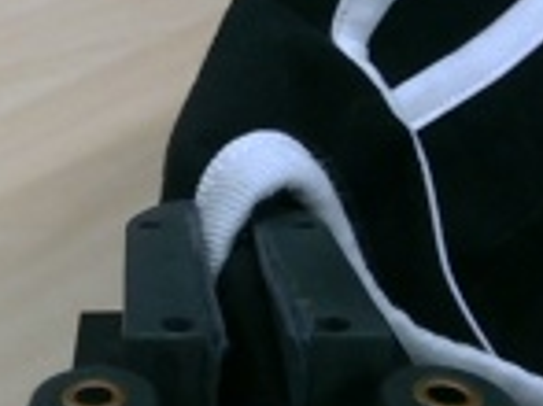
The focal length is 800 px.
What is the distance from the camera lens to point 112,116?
30.9cm

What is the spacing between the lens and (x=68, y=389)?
7.1 centimetres

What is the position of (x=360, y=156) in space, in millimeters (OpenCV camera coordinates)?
(16, -9, 156)

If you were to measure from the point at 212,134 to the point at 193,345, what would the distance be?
6.8 cm

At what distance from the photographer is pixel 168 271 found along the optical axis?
0.09 metres

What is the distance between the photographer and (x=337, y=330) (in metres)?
0.08

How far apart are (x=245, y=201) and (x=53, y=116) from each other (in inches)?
8.14

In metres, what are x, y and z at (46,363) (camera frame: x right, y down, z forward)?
(-0.068, 0.048, 0.233)

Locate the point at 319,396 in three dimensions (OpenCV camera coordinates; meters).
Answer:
(0.004, 0.019, 0.081)

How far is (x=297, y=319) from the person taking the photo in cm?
8.4

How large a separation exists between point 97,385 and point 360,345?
2.6cm

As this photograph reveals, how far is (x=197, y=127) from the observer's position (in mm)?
144

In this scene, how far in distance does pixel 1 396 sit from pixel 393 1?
151 mm

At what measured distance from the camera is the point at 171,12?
35.8cm

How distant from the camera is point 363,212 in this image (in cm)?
15.2

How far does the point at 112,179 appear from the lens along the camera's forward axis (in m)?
0.29
